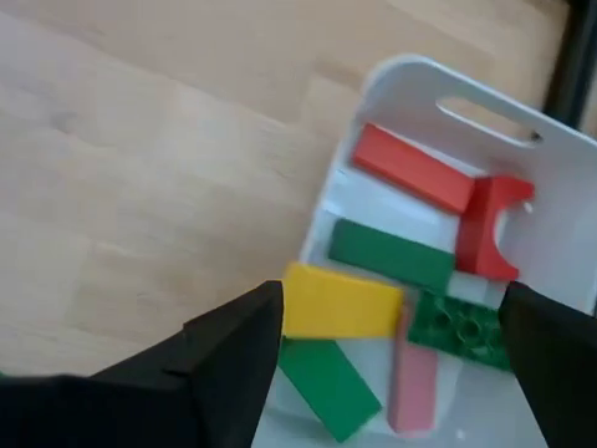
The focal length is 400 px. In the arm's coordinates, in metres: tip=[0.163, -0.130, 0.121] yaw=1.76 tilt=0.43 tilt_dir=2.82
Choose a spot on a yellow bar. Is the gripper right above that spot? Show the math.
Yellow bar: pixel (340, 306)
Spot straight below the gripper: (328, 259)
Gap right in the picture: about 0.001 m
Gap up in the picture: about -0.021 m
Picture right, in the arm's axes = (cos(yaw), sin(yaw)) = (cos(1.76), sin(1.76)) = (-0.188, 0.982)
Picture up, in the arm's axes = (-sin(yaw), cos(yaw)) = (-0.982, -0.188)
Move = gap right * picture right + gap up * picture up = 0.001 * (-0.188, 0.982) + (-0.021) * (-0.982, -0.188) = (0.020, 0.005) m
Goal = tip + move = (0.163, -0.130) + (0.020, 0.005) = (0.183, -0.125) m
Length of the move = sqrt(0.020^2 + 0.005^2) = 0.021 m
Lined up (within 0.02 m)? 0.021 >= 0.02, so no
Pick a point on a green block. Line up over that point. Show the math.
Green block: pixel (321, 372)
Spot straight below the gripper: (328, 259)
Gap right in the picture: about -0.007 m
Gap up in the picture: about -0.058 m
Picture right, in the arm's axes = (cos(yaw), sin(yaw)) = (cos(1.76), sin(1.76)) = (-0.188, 0.982)
Picture up, in the arm's axes = (-sin(yaw), cos(yaw)) = (-0.982, -0.188)
Move = gap right * picture right + gap up * picture up = -0.007 * (-0.188, 0.982) + (-0.058) * (-0.982, -0.188) = (0.058, 0.004) m
Goal = tip + move = (0.163, -0.130) + (0.058, 0.004) = (0.221, -0.126) m
Length of the move = sqrt(0.058^2 + 0.004^2) = 0.058 m
Lined up before moving (within 0.02 m)? 0.058 >= 0.02, so no
